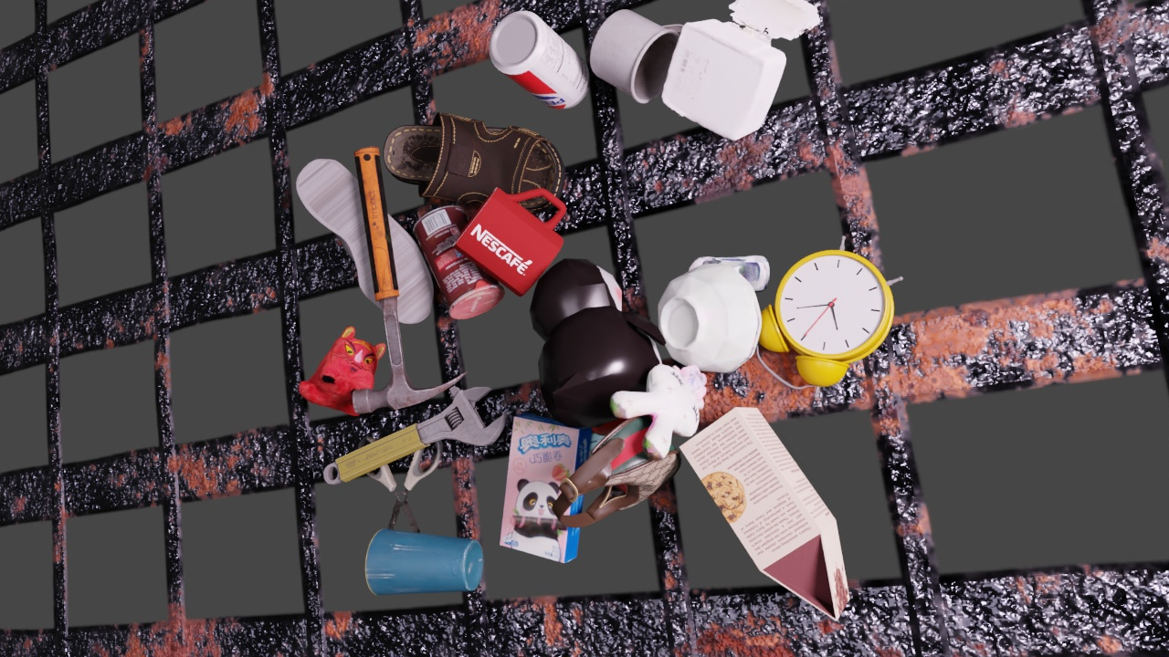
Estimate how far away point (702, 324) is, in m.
0.835
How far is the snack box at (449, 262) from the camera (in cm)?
101.3
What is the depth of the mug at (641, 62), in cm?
93.9
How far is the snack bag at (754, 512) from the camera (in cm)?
82.1
